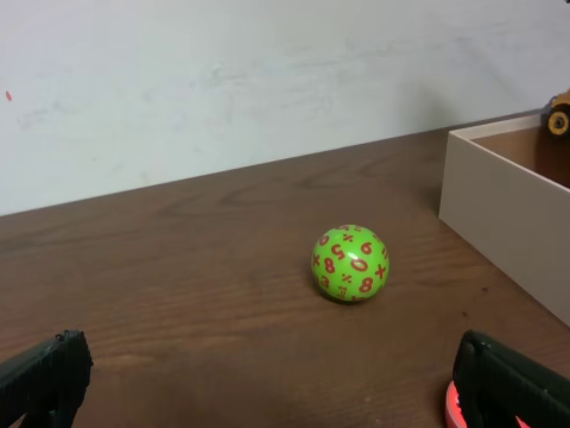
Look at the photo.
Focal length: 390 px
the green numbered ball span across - 6.3 centimeters
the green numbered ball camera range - 30.9 centimeters
